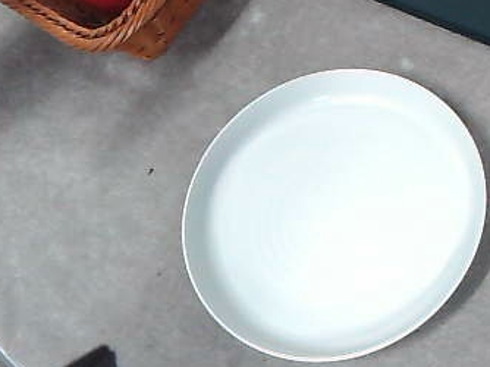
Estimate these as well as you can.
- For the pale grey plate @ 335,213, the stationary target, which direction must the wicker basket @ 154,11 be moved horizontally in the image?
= right
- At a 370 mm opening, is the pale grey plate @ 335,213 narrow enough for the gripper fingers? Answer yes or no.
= yes
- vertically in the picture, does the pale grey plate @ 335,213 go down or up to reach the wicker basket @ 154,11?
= up
